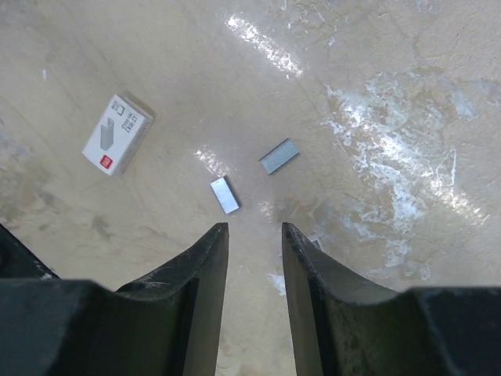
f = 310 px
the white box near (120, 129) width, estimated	3 centimetres
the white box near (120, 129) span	6 centimetres
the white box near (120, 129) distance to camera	23 centimetres
